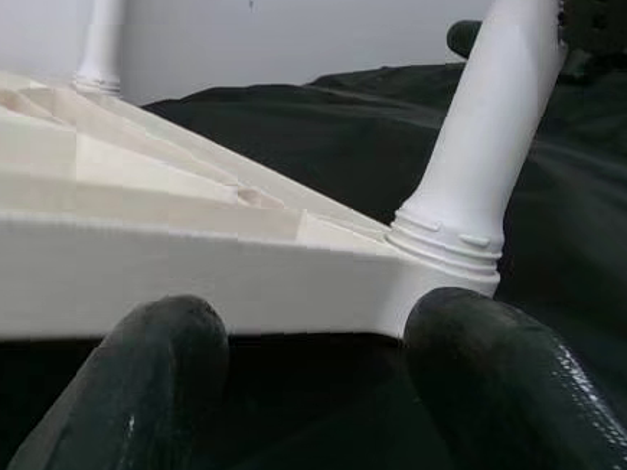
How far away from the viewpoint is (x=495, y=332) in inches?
3.06

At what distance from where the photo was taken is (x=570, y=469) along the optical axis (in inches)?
2.34

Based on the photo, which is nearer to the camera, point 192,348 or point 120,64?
point 192,348

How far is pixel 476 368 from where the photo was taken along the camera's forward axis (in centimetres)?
7.6

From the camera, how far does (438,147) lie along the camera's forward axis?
302 millimetres

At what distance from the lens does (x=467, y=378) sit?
0.08 metres

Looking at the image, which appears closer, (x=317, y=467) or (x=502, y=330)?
(x=502, y=330)

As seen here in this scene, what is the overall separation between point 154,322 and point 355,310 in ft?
0.63

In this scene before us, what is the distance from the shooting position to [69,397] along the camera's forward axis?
0.208ft

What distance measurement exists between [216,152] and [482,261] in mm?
211

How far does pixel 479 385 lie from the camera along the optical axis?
7.5cm

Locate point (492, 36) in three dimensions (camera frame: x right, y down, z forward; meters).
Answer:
(0.079, -0.087, 0.276)

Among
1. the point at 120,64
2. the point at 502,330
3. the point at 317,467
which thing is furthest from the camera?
the point at 120,64

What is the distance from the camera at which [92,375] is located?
0.216 ft

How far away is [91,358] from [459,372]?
0.05 meters

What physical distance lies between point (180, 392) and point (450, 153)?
24.4 centimetres

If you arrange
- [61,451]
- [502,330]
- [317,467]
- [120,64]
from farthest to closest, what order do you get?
[120,64] > [317,467] > [502,330] > [61,451]

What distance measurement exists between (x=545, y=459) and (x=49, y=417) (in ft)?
0.17

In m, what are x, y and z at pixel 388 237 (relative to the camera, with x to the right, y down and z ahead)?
(0.036, 0.001, 0.294)

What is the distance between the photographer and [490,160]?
0.29 m

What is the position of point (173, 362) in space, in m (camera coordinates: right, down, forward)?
(-0.018, 0.016, 0.073)

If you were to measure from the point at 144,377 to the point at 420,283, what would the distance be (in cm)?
22.6
